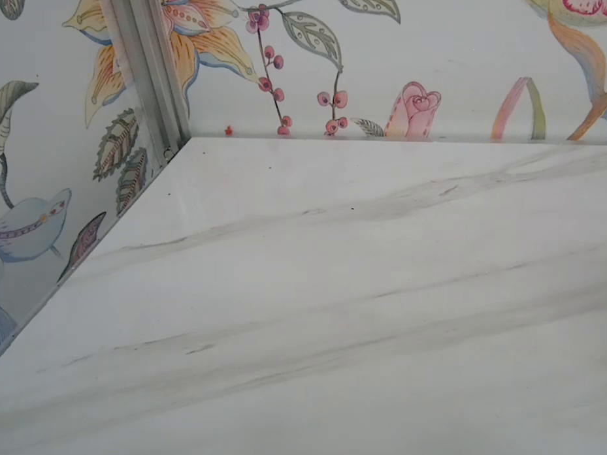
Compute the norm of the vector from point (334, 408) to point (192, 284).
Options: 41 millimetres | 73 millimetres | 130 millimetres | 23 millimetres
130 millimetres
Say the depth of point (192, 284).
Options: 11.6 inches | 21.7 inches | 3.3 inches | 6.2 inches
11.6 inches
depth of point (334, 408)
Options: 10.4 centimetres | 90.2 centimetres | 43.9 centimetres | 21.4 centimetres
21.4 centimetres
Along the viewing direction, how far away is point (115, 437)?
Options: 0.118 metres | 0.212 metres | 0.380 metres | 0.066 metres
0.212 metres
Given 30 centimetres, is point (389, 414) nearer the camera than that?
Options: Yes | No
Yes
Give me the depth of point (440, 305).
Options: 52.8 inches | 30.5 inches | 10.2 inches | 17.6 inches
10.2 inches
